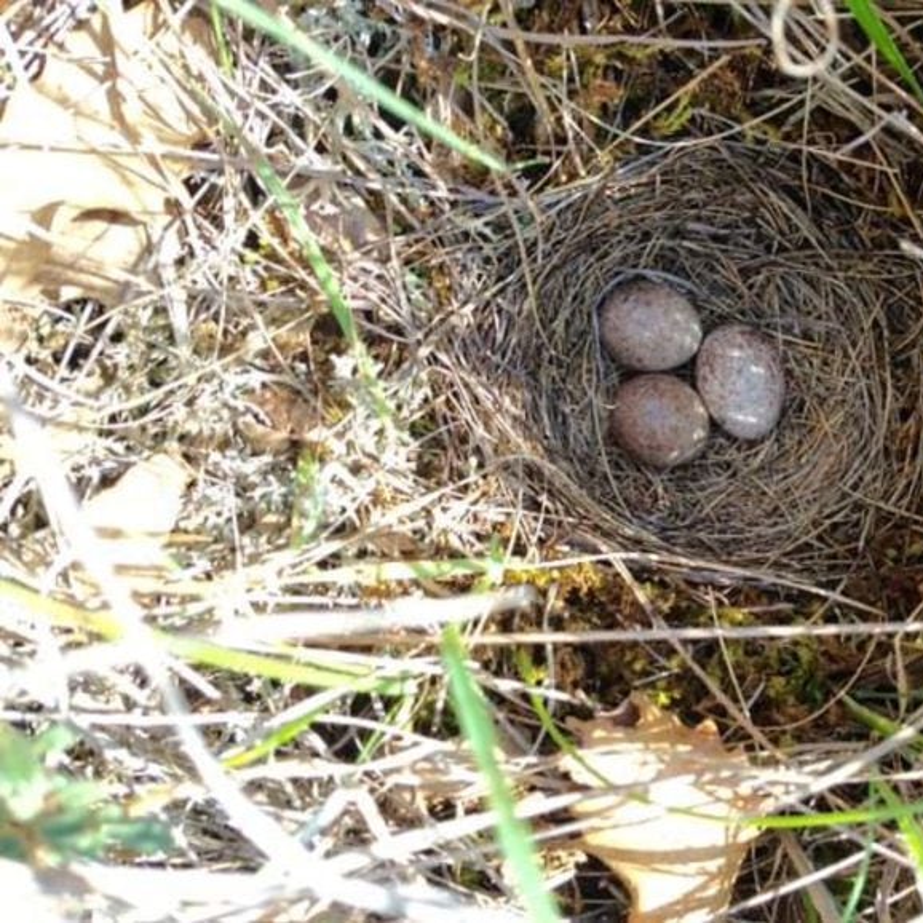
estimated depth of the brown speckled egg at pixel (741, 380) ... 15 inches
width (the nest cup) ... 3 inches
